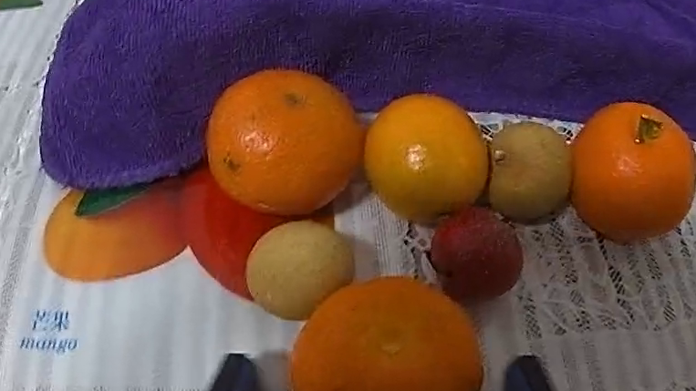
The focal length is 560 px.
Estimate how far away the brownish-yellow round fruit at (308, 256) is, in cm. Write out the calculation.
True size ≈ 2.5 cm
Opposite edges: (255, 301), (338, 232)
Size in pixels = √((338 - 255)² + (301 - 232)²) = 108 px
Depth = focal length · true size / size in pixels = 560 · 2.5 / 108 = 13.0 cm
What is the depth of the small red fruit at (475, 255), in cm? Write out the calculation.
True size ≈ 2.3 cm
Opposite edges: (459, 211), (491, 298)
Size in pixels = √((491 - 459)² + (298 - 211)²) = 93 px
Depth = focal length · true size / size in pixels = 560 · 2.3 / 93 = 13.8 cm
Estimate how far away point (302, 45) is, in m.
0.154
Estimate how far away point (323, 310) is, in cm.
11.4
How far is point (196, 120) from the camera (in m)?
0.149
